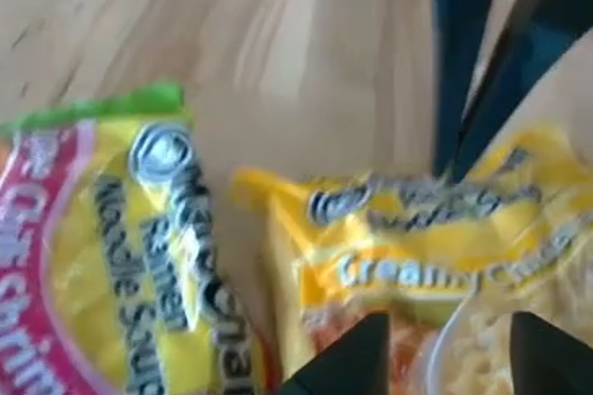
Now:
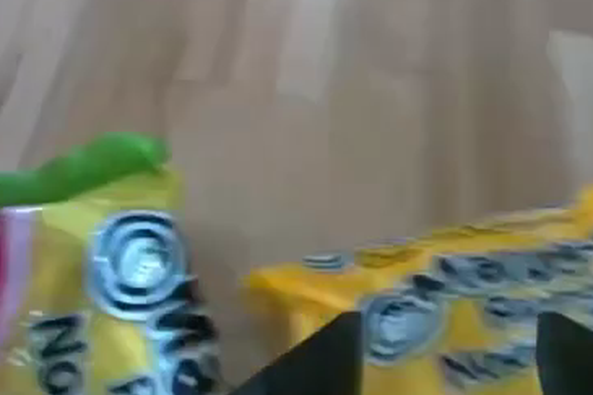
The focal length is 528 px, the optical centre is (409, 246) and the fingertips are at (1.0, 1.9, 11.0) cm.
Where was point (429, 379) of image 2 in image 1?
[356, 228]
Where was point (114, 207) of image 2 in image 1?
[149, 121]
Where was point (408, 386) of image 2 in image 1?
[341, 232]
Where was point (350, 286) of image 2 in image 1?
[309, 186]
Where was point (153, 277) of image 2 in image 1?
[171, 159]
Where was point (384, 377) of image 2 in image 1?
[325, 230]
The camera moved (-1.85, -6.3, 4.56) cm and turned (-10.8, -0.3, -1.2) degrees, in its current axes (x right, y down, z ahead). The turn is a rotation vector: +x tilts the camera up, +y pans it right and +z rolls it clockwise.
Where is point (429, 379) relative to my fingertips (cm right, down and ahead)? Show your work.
Same point in image 1: (356, 228)
Lens distortion: small
With the camera's turn undone = (356, 228) rotated by (10.8, 0.3, 1.2) degrees = (359, 125)
Parallax in y = 125 - 379 = -254 px
Pixels from centre = 125 - 246 = -121 px
Depth = (focal length · move down - pixels from centre · move ahead) / parallax = (528 · (-6.3) - (-121) · 4.56) / (-254) = (-3326.4 - (-551.76)) / (-254) = -2774.64 / (-254) = 10.9 cm
Right of the camera = (x - centre x) · depth / focal length = (429 - 409) · 10.9 / 528 = 0.4 cm
Down from the camera = (y - centre y) · depth / focal length = (379 - 246) · 10.9 / 528 = 2.7 cm
Offset = (right, down, depth) - fingertips = (0.4, 2.7, 10.9) - (1.0, 1.9, 11.0) = (-0.6, 0.8, -0.1) cm
Would the fingertips close on that exact spot? yes
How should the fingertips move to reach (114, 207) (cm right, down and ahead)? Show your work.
Same point in image 1: (149, 121)
Lens distortion: small
With the camera's turn undone = (149, 121) rotated by (10.8, 0.3, 1.2) degrees = (139, 4)
Parallax in y = 4 - 207 = -203 px
Pixels from centre = 4 - 246 = -242 px
Depth = (focal length · move down - pixels from centre · move ahead) / parallax = (528 · (-6.3) - (-242) · 4.56) / (-203) = (-3326.4 - (-1103.52)) / (-203) = -2222.88 / (-203) = 11.0 cm
Right of the camera = (x - centre x) · depth / focal length = (114 - 409) · 11.0 / 528 = -6.1 cm
Down from the camera = (y - centre y) · depth / focal length = (207 - 246) · 11.0 / 528 = -0.8 cm
Offset = (right, down, depth) - fingertips = (-6.1, -0.8, 11.0) - (1.0, 1.9, 11.0) = (-7.1, -2.7, 0.0) cm
Would the fingertips close on that exact spot? no
